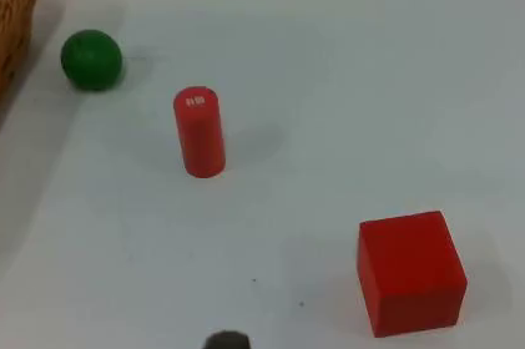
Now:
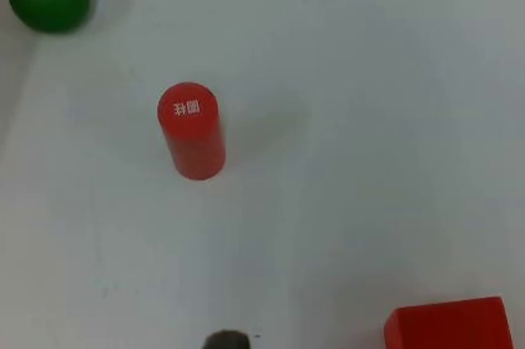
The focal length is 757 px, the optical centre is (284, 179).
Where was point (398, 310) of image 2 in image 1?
[361, 225]
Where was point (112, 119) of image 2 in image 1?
[138, 143]
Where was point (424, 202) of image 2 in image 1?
[385, 184]
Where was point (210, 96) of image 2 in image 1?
[213, 95]
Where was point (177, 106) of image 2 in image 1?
[188, 100]
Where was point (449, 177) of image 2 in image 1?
[404, 166]
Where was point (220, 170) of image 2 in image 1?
[221, 170]
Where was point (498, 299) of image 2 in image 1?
[438, 213]
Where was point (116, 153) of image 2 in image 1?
[141, 165]
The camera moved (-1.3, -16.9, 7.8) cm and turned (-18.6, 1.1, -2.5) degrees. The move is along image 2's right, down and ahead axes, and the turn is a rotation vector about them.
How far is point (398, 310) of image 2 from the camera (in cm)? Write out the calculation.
Match in image 1: (361, 225)
Lens distortion: small
With the camera's turn undone = (361, 225) rotated by (18.6, -1.1, 2.5) degrees = (352, -22)
Disparity in y = -22 - 310 = -332 px
Pixels from centre = -22 - 179 = -201 px
Depth = (focal length * move down - pixels from centre * move ahead) / disparity = (757 * (-16.9) - (-201) * 7.8) / (-332) = (-12793.3 - (-1567.8)) / (-332) = -11225.5 / (-332) = 33.8 cm
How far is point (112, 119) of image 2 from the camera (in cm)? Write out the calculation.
Match in image 1: (138, 143)
Lens distortion: small
With the camera's turn undone = (138, 143) rotated by (18.6, -1.1, 2.5) degrees = (119, -125)
Disparity in y = -125 - 119 = -244 px
Pixels from centre = -125 - 179 = -304 px
Depth = (focal length * move down - pixels from centre * move ahead) / disparity = (757 * (-16.9) - (-304) * 7.8) / (-244) = (-12793.3 - (-2371.2)) / (-244) = -10422.1 / (-244) = 42.7 cm
